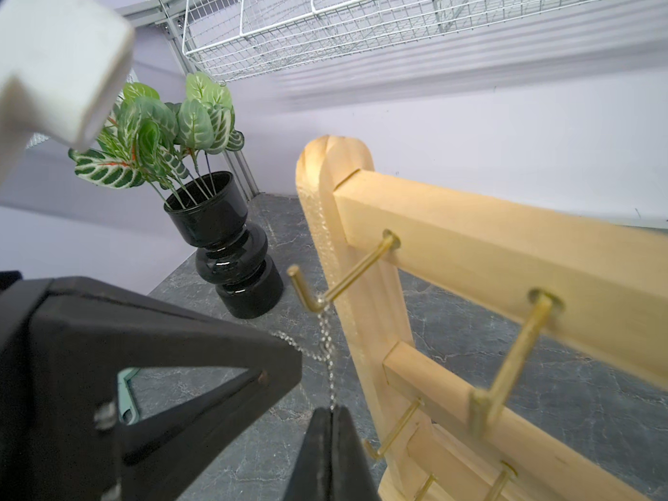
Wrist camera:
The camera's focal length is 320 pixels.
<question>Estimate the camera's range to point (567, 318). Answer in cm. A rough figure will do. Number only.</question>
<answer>6</answer>
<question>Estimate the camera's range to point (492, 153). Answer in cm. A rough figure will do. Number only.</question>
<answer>46</answer>
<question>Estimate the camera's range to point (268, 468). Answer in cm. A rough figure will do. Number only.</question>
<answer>31</answer>
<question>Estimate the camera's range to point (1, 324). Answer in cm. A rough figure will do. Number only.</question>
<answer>7</answer>
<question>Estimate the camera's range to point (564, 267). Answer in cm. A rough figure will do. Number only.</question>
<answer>6</answer>
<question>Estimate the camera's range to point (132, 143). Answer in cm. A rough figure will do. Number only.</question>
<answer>33</answer>
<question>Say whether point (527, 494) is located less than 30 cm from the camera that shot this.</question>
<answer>yes</answer>
